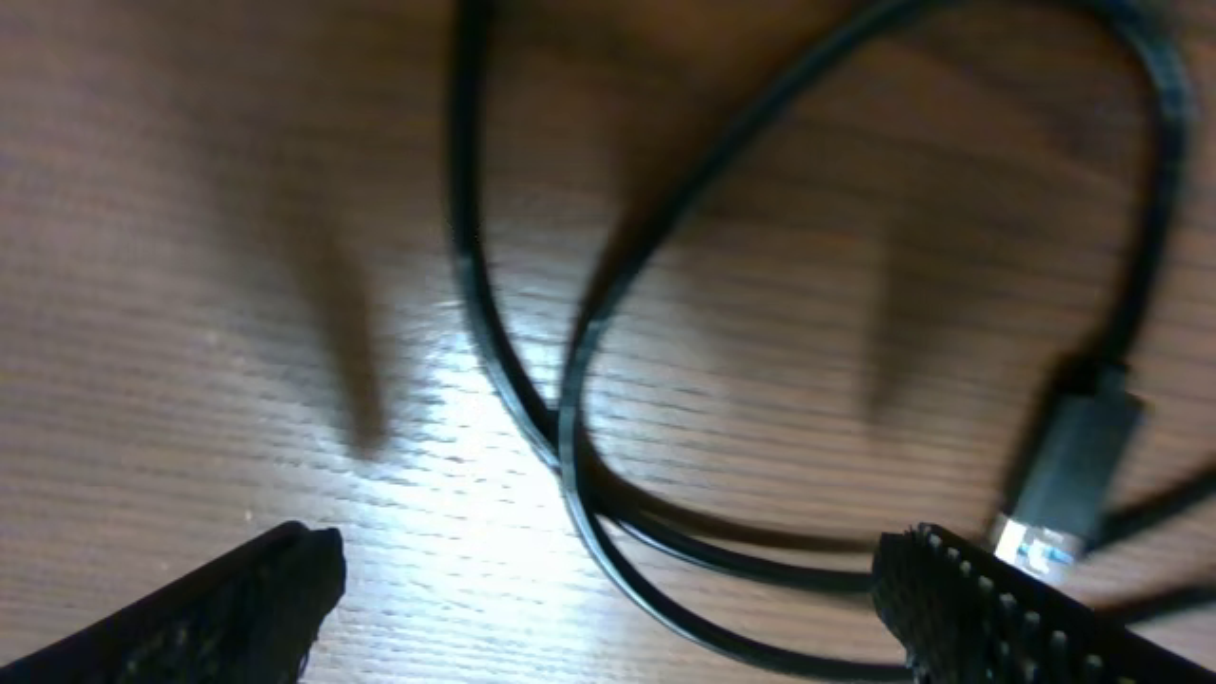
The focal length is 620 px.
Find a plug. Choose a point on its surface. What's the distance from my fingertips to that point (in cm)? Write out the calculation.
Where the fingertips would meet: pixel (606, 561), depth ≈ 9.5 cm
Plug: pixel (1074, 466), depth ≈ 11.1 cm
Forward = object depth - fingertip depth = 11.1 - 9.5 = 1.6 cm
Right of the fingertips ≈ 8.5 cm
Down from the fingertips ≈ -1.1 cm
Straight-line distance = √(forward² + right² + down²) = √(1.6² + 8.5² + (-1.1)²) = 8.7 cm
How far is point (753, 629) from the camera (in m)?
0.13
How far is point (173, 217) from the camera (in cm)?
9.0
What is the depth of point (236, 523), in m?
0.11
